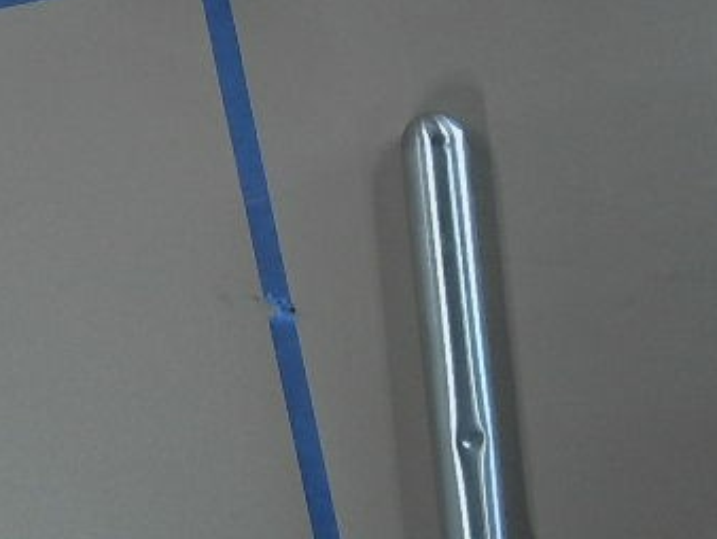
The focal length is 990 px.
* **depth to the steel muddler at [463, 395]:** 375 millimetres
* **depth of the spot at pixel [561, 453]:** 393 millimetres
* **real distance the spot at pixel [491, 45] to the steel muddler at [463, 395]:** 131 millimetres
